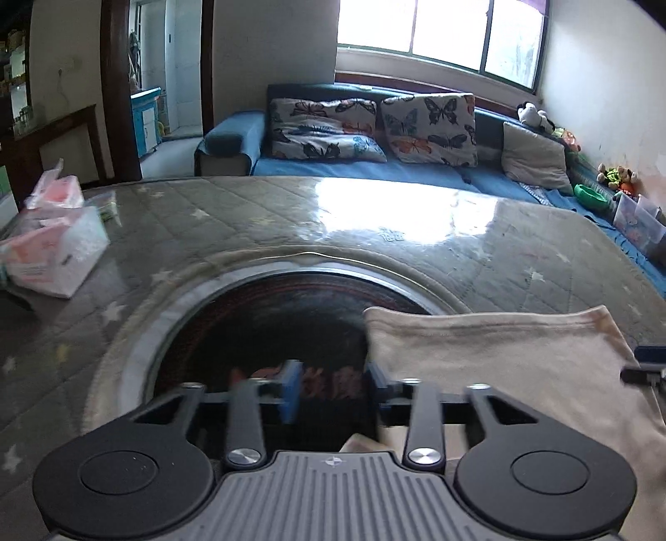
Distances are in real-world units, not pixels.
est. distance the point at (253, 311) to the point at (377, 245): 14.8 centimetres
distance from camera to the point at (377, 245): 31.5 centimetres
depth reading for the point at (222, 284): 25.5 centimetres
viewer distance to the point at (253, 311): 23.5 centimetres
the point at (136, 341)-to-point at (400, 286) depth gap: 7.2 centimetres
